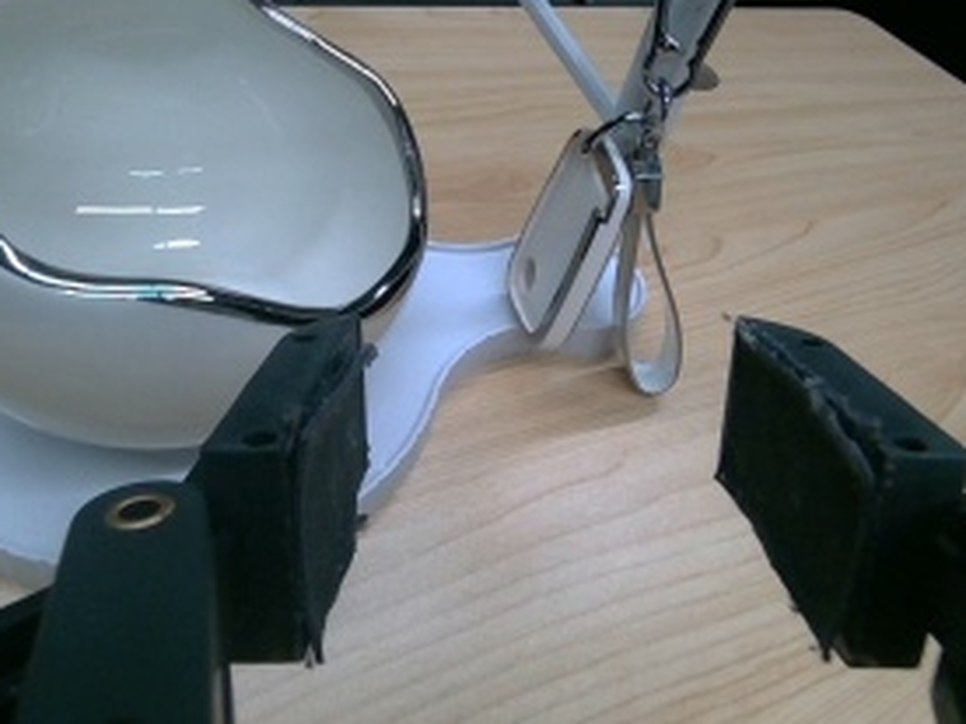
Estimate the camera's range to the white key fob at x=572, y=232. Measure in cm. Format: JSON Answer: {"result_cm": 24.2}
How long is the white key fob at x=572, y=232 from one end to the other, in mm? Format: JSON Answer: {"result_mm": 68}
